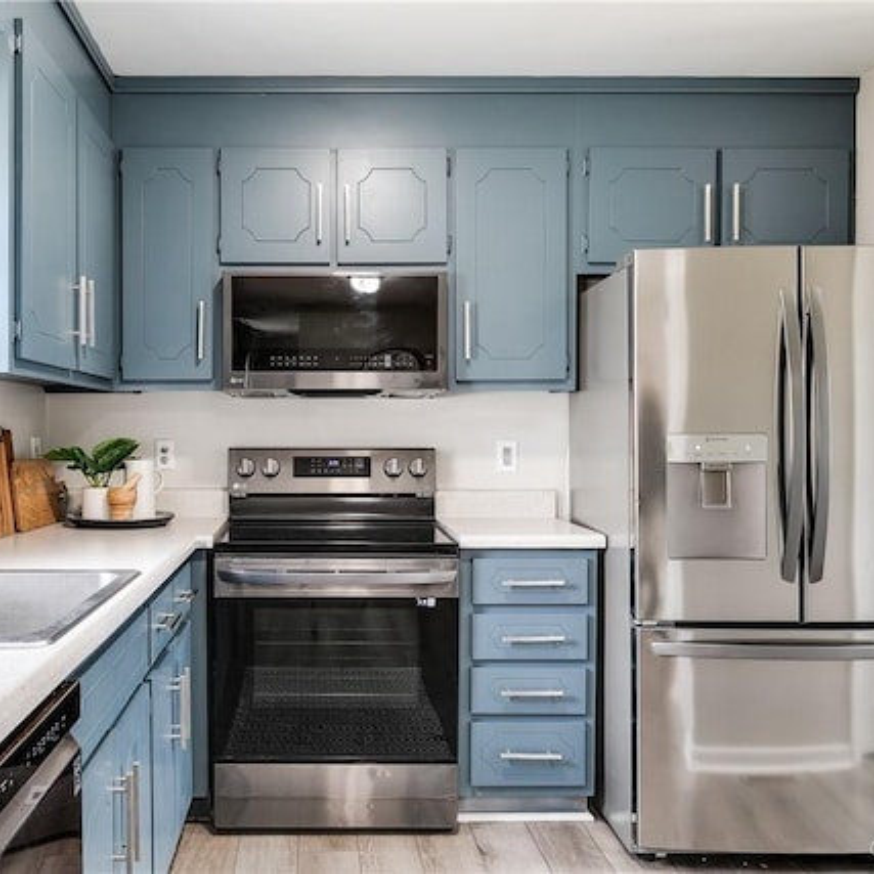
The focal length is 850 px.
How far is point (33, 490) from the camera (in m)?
2.658
